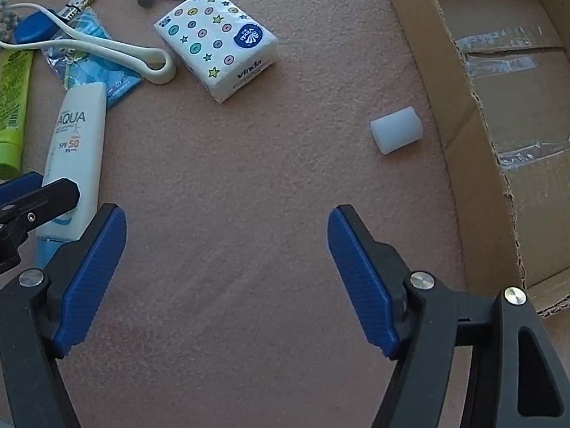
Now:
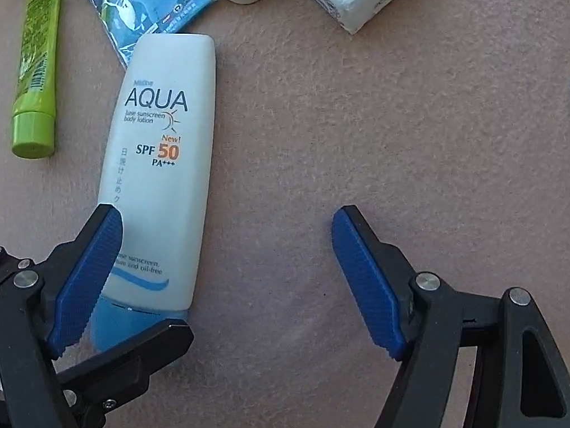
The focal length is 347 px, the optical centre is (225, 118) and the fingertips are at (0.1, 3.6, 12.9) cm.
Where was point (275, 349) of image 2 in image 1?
[172, 301]
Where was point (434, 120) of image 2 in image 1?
[267, 153]
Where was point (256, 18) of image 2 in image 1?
[165, 93]
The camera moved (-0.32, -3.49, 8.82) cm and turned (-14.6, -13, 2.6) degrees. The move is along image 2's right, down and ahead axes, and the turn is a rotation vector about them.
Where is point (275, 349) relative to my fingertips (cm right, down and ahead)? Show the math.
Match in image 1: (172, 301)
Lens distortion: too large to triangulate
Depth by eye ≈ 11.7 cm
Right of the camera ≈ 2.0 cm
Down from the camera ≈ 9.3 cm
From the fingertips = (right, down, depth) − fingertips = (2.0, 9.3, 11.7) − (0.1, 3.6, 12.9) = (1.9, 5.7, -1.2) cm
Between the fingers? no
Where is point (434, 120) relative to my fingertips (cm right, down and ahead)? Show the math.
Match in image 1: (267, 153)
Lens distortion: too large to triangulate
Depth by eye ≈ 11.0 cm
Right of the camera ≈ 7.6 cm
Down from the camera ≈ 0.1 cm
From the fingertips = (right, down, depth) − fingertips = (7.6, 0.1, 11.0) − (0.1, 3.6, 12.9) = (7.5, -3.5, -1.9) cm
Between the fingers? no
